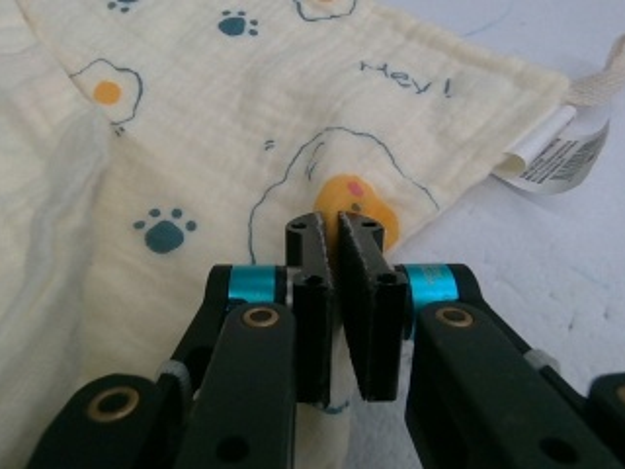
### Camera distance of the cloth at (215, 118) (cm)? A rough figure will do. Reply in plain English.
The camera is 14 cm from the cloth at (215, 118).

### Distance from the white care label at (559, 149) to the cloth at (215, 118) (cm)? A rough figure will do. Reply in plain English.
Roughly 10 cm.

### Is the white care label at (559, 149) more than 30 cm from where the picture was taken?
no

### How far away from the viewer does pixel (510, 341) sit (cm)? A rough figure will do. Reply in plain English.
The depth is 7 cm.

